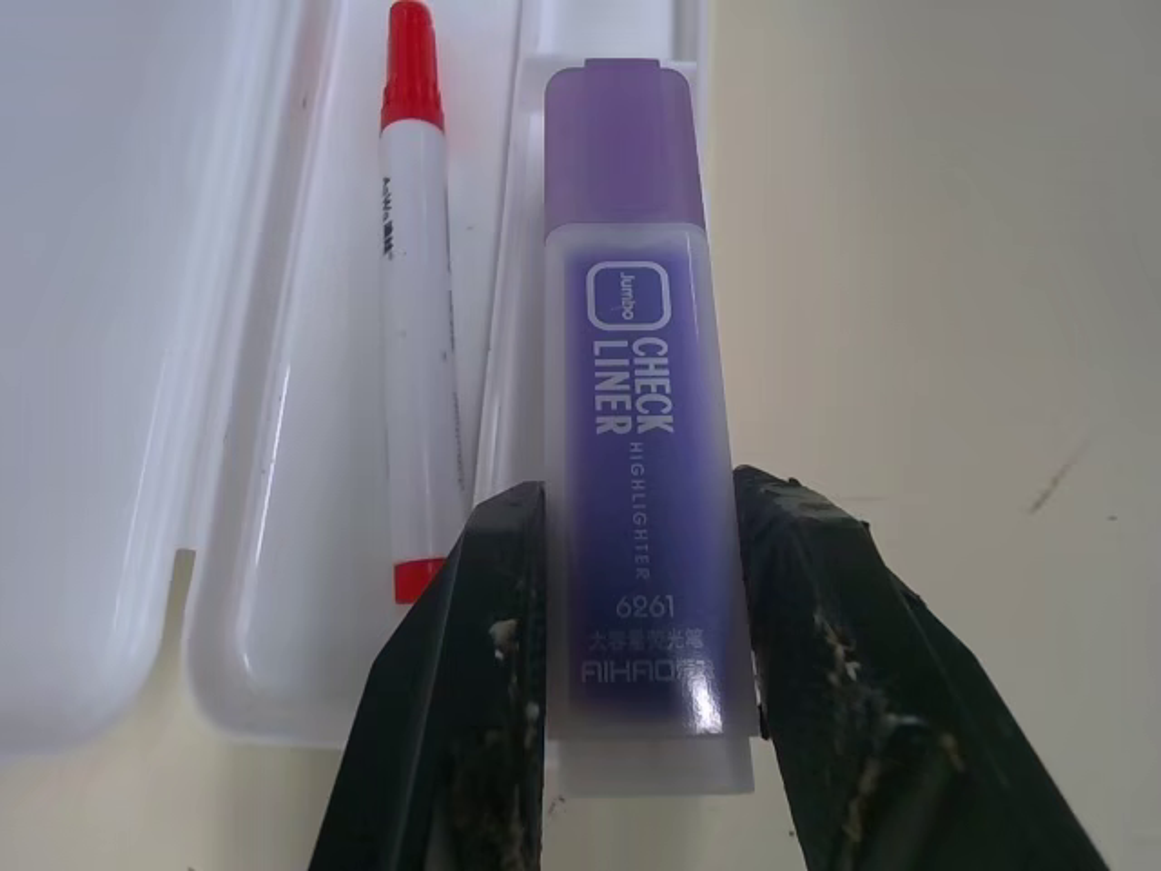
**Question:** Relative to the red marker at [425, 454], does the purple marker at [650, 654] belong to the background or the foreground of the shot?
**Answer:** the foreground

**Question:** Would a stick that only spans the distance from the camera to the red marker at [425, 454] be long enough to touch the purple marker at [650, 654] from the camera?
**Answer:** yes

**Question:** Poking the purple marker at [650, 654] so it drifts away from the red marker at [425, 454]: left or right side, as the camera sees it?
**Answer:** left

**Question:** Treating the image as a 2D array with row 0 at the bottom, is the purple marker at [650, 654] in a lower-numbered row than the red marker at [425, 454]?
**Answer:** yes

**Question:** Pulling a string tight with the red marker at [425, 454] as the anchor and the purple marker at [650, 654] as the far end, which way does it stretch in the image, left or right?
**Answer:** right

